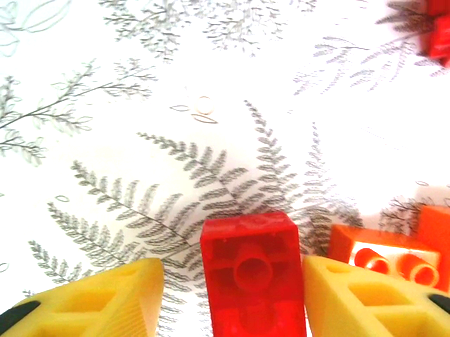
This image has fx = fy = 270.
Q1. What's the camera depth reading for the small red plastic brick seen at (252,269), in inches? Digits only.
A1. 3.5

